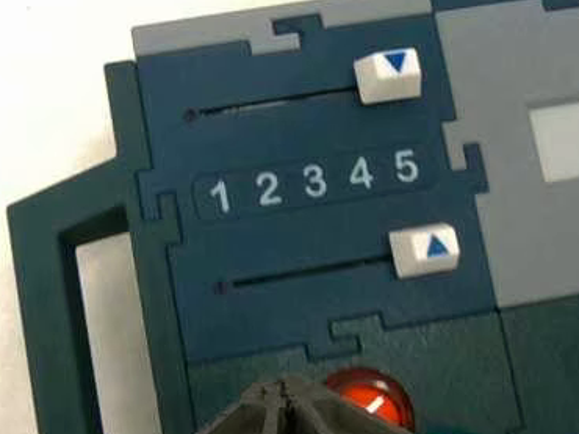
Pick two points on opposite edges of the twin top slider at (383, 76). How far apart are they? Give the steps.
Physical size ≈ 2.0 cm
Opposite edges: (357, 81), (422, 71)
Size in the image = √((422 - 357)² + (81 - 71)²) = 66 px
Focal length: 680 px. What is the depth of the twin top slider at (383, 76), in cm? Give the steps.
Depth = focal length × physical size / size in the image = 680 × 2.0 / 66 = 20.6 cm
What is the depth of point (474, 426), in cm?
20.8
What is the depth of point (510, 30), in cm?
22.3
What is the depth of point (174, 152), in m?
0.214
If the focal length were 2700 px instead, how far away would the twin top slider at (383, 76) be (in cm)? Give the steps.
Depth = focal length × physical size / size in the image = 2700 × 2.0 / 66 = 81.8 cm
